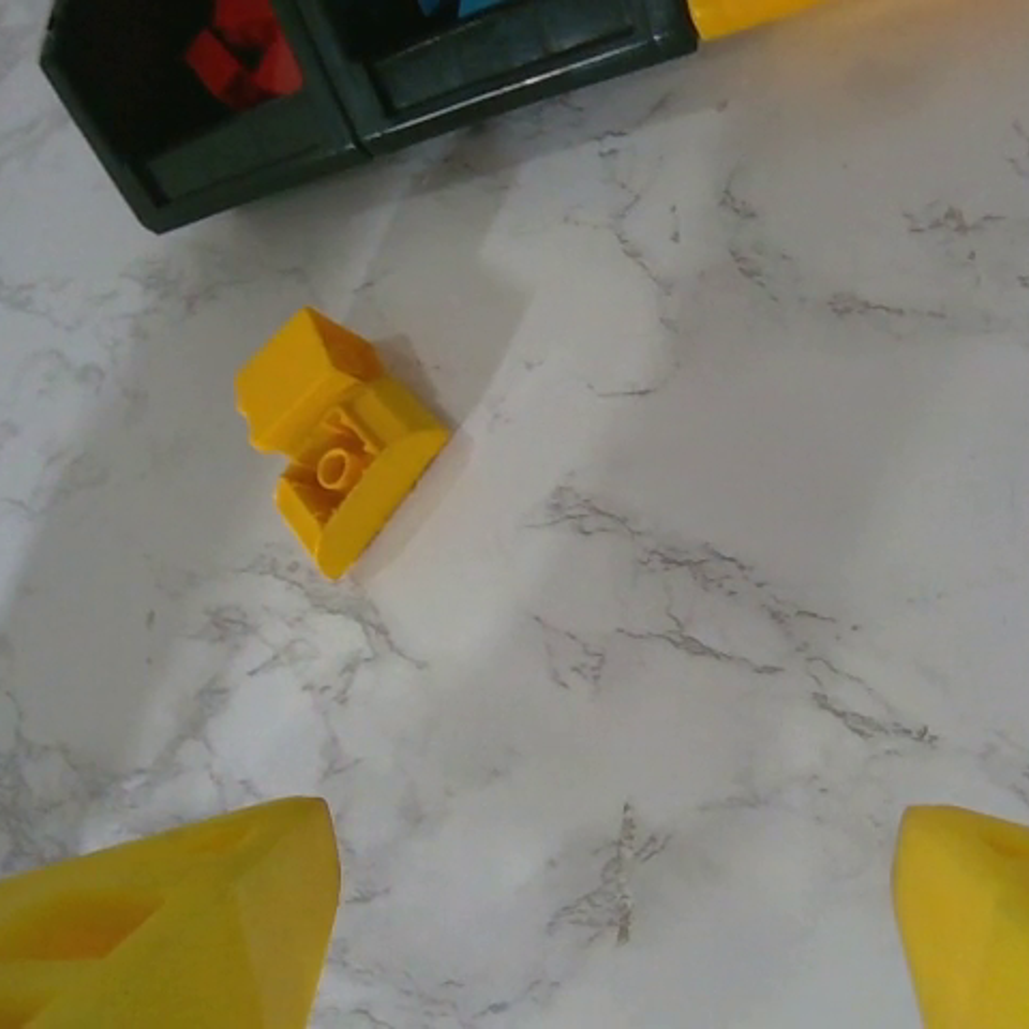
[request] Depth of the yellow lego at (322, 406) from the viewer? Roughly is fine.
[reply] about 28 cm
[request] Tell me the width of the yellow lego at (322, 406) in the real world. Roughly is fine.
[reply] about 5 cm
